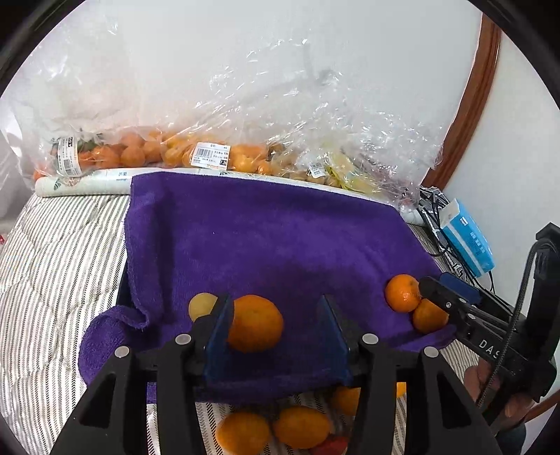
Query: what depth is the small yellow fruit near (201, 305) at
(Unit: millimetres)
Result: It's about 136 millimetres away.
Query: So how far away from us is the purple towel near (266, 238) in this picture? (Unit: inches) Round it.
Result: 9 inches from the camera.
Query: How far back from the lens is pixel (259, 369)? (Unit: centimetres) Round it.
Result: It's about 13 centimetres away.
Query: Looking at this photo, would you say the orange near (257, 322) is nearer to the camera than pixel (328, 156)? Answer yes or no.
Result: yes
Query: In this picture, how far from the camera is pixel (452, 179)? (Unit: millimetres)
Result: The depth is 487 millimetres.
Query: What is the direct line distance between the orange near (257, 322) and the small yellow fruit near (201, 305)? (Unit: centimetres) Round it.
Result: 4 centimetres
